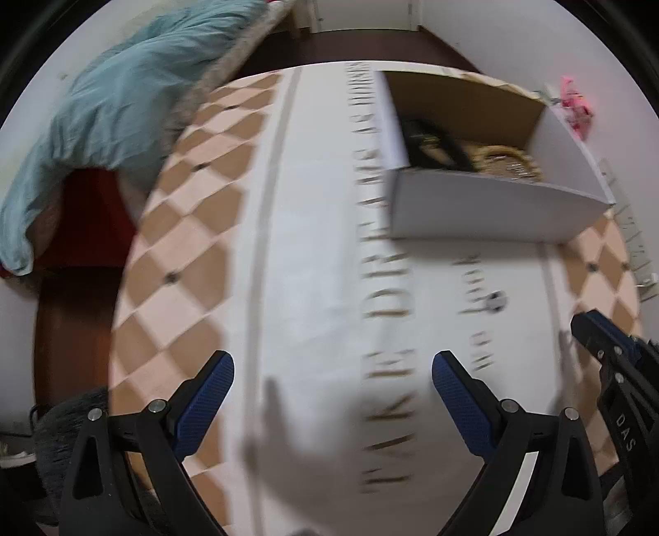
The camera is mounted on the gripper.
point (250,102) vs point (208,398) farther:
Point (250,102)
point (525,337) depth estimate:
13.7 cm
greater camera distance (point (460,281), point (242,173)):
Point (242,173)
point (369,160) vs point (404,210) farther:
Point (369,160)
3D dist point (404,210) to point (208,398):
13.5 cm
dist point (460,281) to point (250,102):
32.0 cm
